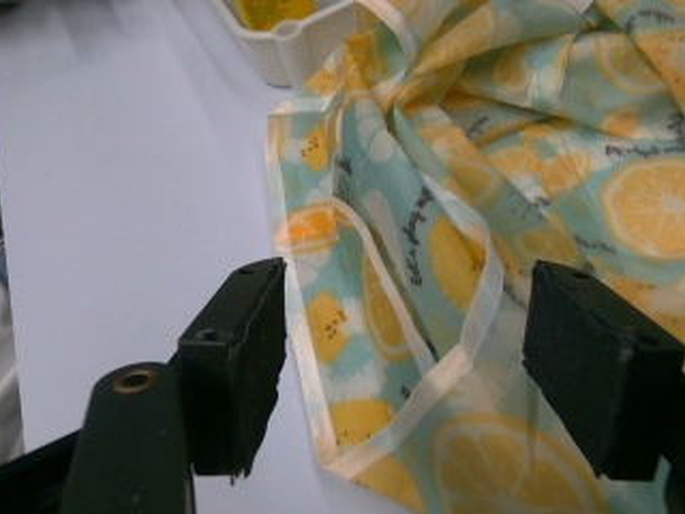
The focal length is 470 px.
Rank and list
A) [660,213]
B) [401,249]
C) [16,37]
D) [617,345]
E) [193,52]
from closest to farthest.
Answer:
[617,345] → [401,249] → [660,213] → [193,52] → [16,37]

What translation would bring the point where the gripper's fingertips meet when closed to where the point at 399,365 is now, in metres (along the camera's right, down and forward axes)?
(0.006, 0.031, 0.047)

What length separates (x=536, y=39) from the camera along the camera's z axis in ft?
0.714

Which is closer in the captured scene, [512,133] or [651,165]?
[651,165]

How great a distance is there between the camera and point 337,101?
22.9cm

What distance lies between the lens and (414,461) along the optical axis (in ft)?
0.456

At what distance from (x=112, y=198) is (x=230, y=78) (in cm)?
10.6

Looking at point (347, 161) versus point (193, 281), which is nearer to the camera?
point (347, 161)

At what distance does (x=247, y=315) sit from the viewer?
77 millimetres

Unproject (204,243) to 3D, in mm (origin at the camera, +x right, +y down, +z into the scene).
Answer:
(-66, -7, 227)

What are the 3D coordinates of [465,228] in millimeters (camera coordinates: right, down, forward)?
(39, -9, 145)

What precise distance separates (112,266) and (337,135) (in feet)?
0.421

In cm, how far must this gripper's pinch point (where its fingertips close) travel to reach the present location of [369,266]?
6.8

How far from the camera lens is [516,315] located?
0.385 feet

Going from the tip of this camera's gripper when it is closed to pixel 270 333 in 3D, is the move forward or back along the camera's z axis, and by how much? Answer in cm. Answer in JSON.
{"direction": "back", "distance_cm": 2.6}

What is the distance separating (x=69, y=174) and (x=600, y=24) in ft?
0.988

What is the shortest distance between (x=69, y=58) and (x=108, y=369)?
275 mm

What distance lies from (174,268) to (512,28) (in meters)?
0.190

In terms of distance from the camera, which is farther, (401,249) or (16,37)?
(16,37)

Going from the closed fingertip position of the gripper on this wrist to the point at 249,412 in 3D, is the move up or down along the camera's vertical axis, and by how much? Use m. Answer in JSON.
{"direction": "down", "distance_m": 0.018}

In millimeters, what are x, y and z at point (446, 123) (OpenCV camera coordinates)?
(42, -53, 184)

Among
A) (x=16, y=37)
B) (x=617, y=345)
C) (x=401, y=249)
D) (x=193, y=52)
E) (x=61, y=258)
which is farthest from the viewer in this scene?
(x=16, y=37)

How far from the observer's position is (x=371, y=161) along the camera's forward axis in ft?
0.525

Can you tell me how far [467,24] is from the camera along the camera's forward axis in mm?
199

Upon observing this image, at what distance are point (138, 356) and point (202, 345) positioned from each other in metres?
0.152

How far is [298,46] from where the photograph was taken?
9.84 inches

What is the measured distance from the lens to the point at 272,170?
0.230 m
